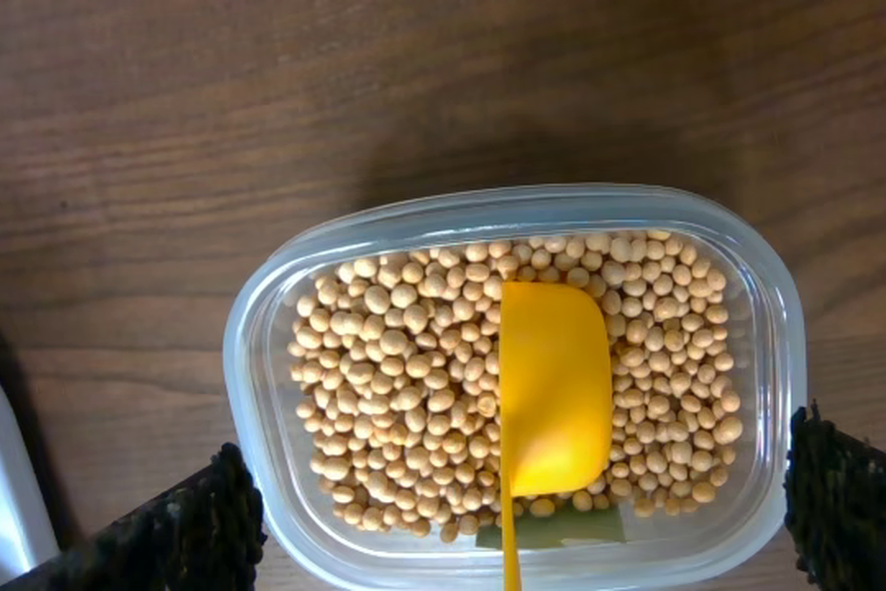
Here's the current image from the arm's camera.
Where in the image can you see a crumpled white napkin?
No crumpled white napkin in view.

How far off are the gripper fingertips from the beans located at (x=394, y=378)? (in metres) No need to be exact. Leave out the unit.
0.08

